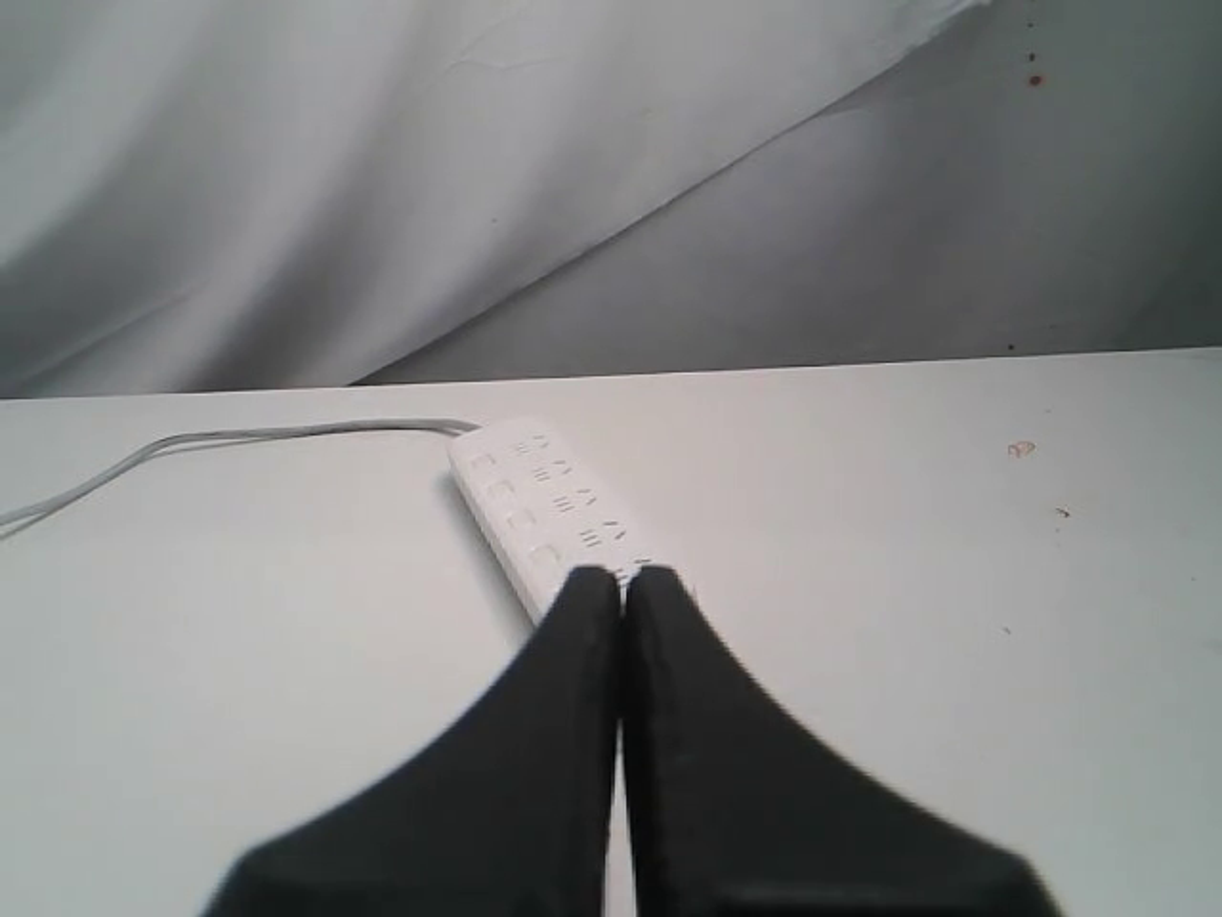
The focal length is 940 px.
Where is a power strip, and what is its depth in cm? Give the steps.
Location: (548, 520)
Opposite edges: (488, 542), (600, 480)
Size in the image = √((600 − 488)² + (542 − 480)²) = 128 px
Physical size ≈ 7.5 cm
Depth = focal length × physical size / size in the image = 940 × 7.5 / 128 = 55.1 cm
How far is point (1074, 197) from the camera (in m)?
0.875
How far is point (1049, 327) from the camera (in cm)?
93.7
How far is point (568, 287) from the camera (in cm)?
101.3
